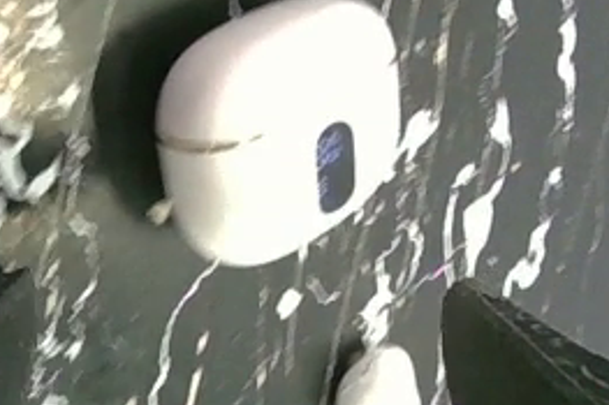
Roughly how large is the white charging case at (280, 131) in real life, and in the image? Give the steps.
Physical span ≈ 4.6 cm
Endpoints: (266, 5), (294, 252)
Apparent span = √((294 - 266)² + (252 - 5)²) = 249 px
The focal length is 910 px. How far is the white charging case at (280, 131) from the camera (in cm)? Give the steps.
Depth = focal length · physical span / apparent span = 910 · 4.6 / 249 = 16.8 cm
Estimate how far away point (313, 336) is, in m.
0.22
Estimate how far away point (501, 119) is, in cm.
25.6
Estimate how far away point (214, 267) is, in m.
0.19
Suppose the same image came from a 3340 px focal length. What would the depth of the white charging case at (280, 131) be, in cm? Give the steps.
Depth = focal length · physical span / apparent span = 3340 · 4.6 / 249 = 61.7 cm
